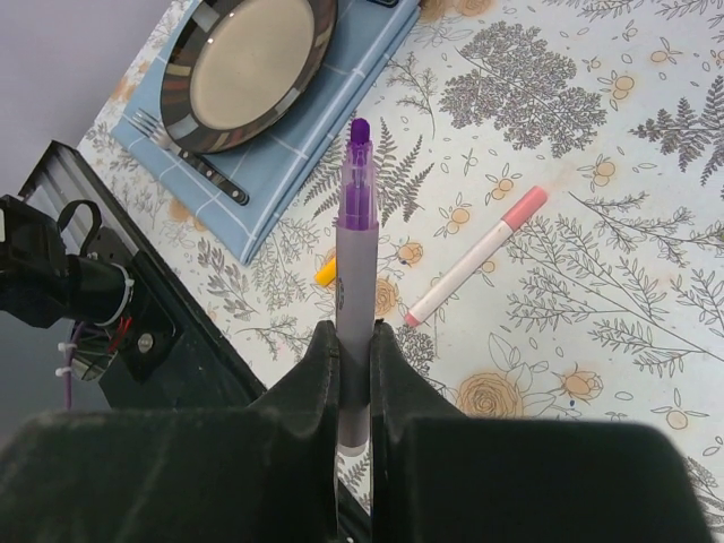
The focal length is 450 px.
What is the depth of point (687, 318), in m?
0.24
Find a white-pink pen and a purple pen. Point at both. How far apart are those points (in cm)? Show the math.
White-pink pen: pixel (476, 258), depth ≈ 29.8 cm
Purple pen: pixel (360, 243), depth ≈ 11.1 cm
Gap in the image plane ≈ 7.7 cm
Depth gap = 29.8 - 11.1 = 18.7 cm
Straight-line distance = √(gap in the image plane² + depth gap²) = √(7.7² + 18.7²) = 20.2 cm
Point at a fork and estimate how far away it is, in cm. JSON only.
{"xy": [186, 160], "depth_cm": 45.5}
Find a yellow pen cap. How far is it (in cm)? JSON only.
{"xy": [326, 272], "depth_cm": 34.4}
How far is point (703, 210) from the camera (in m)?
0.25
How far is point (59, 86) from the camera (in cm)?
58.0
